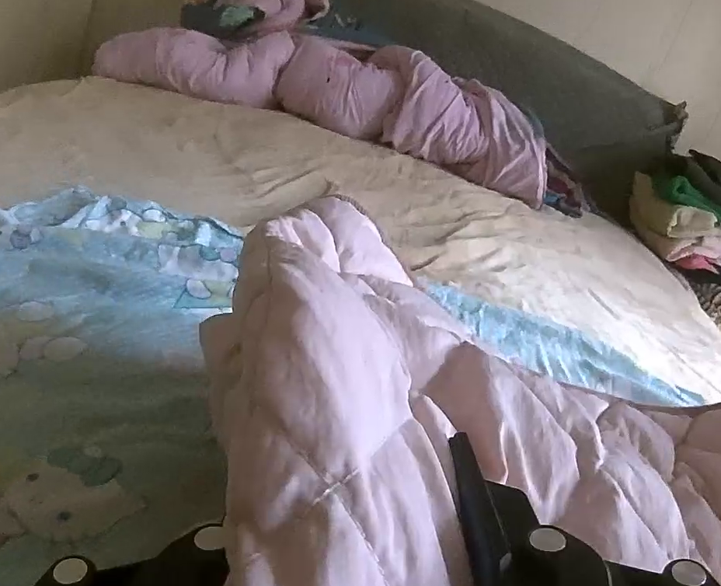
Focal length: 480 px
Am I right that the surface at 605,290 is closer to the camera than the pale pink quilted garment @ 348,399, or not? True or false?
False.
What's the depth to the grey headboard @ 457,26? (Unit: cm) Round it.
About 169 centimeters.
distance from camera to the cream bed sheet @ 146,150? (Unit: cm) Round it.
72 centimeters or so.
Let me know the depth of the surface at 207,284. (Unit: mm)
Depth: 400 millimeters.
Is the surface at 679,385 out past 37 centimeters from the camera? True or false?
True.
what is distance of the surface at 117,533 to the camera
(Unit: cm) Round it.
The surface at 117,533 sits about 20 centimeters away.
